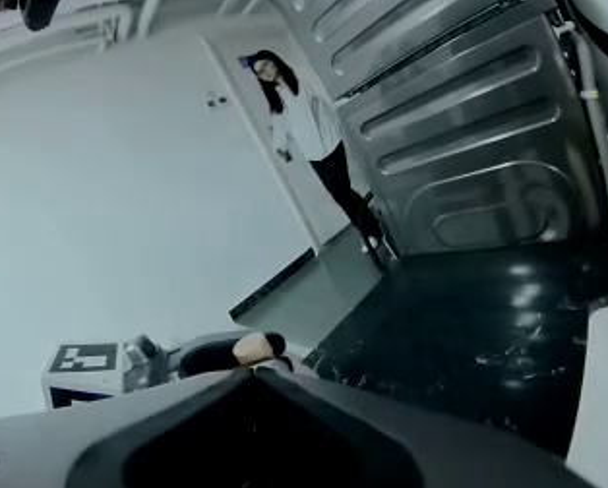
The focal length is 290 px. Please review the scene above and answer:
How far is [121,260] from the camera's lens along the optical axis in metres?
1.589

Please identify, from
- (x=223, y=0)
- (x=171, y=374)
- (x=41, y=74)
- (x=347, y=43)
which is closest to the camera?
(x=171, y=374)

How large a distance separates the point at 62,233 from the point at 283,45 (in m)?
2.582

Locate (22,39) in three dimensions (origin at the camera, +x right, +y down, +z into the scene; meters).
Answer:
(-1.599, -1.183, 0.975)

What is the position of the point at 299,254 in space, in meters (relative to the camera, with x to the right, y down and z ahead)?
(-0.039, 0.092, 2.471)

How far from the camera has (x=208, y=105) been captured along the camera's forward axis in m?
2.009

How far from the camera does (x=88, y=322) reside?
4.739ft

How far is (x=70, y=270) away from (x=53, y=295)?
0.605 feet

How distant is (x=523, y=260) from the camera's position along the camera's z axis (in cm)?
32.4

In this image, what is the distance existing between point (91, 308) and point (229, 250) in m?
1.004

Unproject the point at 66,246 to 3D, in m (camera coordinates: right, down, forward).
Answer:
(-1.389, 0.041, 1.386)

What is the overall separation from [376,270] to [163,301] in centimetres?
137.4

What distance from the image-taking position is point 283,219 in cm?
238.6

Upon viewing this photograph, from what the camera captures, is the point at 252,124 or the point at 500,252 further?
the point at 252,124

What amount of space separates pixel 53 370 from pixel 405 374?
0.992 ft

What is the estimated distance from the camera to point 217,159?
6.694 feet

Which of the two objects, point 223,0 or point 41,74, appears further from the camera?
point 223,0

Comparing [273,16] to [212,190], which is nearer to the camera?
[212,190]

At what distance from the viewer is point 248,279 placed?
215.9 cm

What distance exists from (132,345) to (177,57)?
7.868ft

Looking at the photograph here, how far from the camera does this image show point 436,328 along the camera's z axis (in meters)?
0.308

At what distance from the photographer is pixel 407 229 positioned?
76.7 centimetres

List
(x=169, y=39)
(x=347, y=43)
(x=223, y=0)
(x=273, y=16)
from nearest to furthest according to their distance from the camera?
(x=347, y=43), (x=169, y=39), (x=223, y=0), (x=273, y=16)
